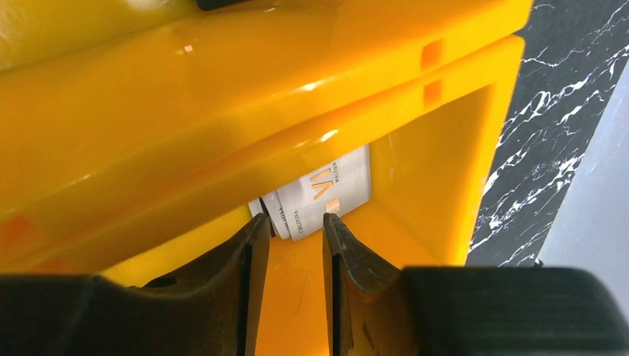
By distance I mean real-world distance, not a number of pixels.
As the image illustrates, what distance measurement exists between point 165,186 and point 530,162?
1.199ft

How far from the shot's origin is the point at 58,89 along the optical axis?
8.0cm

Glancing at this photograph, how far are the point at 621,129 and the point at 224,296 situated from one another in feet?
1.599

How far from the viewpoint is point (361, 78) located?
2.75 inches

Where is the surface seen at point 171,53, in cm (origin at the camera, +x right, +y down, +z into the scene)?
(-3.7, -3.2, 8.6)

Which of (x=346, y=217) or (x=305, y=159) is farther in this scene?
(x=346, y=217)

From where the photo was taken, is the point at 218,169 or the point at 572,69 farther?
the point at 572,69

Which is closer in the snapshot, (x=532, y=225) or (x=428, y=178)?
(x=428, y=178)

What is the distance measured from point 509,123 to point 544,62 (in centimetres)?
5.0

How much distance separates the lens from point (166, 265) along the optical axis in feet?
0.551

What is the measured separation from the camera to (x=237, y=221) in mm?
175

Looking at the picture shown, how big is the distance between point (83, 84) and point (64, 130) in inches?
0.88

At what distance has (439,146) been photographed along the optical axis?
12.7 centimetres

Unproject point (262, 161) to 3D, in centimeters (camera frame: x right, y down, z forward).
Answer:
(-1.0, -0.3, 6.7)

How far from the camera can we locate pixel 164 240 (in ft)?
0.218

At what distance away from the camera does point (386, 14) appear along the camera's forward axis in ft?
0.273

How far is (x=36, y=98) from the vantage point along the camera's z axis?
0.256 ft
